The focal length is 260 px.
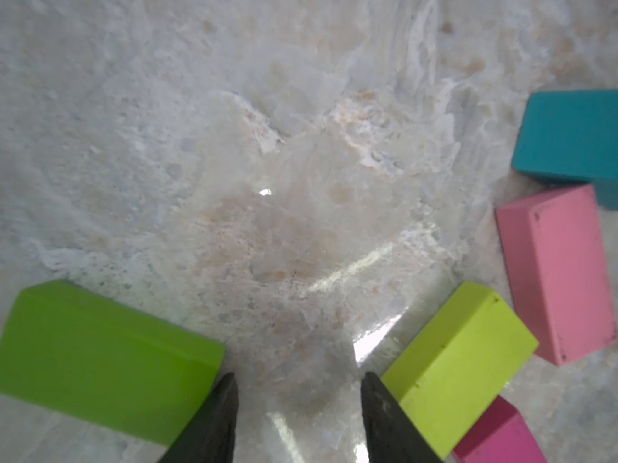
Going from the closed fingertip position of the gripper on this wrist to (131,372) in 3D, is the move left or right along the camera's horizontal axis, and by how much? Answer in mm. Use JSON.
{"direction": "left", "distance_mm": 51}

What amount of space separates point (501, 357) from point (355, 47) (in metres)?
0.121

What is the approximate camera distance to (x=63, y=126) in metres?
0.082

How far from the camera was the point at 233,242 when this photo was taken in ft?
0.304

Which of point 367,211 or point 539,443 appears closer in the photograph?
point 367,211

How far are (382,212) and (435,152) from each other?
31 mm

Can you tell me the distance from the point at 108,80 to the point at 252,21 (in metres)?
0.051

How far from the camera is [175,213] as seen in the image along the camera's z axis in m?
0.089

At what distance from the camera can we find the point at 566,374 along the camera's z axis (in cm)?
12.1

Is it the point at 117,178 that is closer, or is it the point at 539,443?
the point at 117,178

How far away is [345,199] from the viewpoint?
0.099m

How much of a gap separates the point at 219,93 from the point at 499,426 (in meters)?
0.157

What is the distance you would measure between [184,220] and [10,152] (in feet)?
0.184

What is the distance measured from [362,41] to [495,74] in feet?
0.182

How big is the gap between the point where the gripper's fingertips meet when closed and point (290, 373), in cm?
0.7

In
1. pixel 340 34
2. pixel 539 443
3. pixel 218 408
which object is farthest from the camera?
pixel 539 443

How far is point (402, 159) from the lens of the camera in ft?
0.333

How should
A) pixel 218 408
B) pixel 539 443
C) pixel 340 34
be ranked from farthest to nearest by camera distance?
pixel 539 443 > pixel 340 34 > pixel 218 408

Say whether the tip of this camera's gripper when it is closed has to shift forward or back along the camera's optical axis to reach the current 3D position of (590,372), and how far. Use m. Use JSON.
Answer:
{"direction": "forward", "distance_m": 0.029}

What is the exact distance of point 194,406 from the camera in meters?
0.081

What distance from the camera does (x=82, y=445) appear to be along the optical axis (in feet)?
0.291

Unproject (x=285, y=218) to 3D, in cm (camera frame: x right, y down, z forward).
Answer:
(-0.9, -0.4, 9.5)

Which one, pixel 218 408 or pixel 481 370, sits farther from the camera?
pixel 481 370

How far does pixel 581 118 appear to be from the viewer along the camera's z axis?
0.326 feet

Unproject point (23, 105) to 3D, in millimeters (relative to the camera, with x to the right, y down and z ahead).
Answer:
(-90, -38, 80)

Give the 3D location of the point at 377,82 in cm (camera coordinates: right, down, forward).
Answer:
(2.5, -5.2, 9.8)

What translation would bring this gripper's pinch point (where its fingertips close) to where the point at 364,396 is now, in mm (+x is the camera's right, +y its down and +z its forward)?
(22, 1, -5)
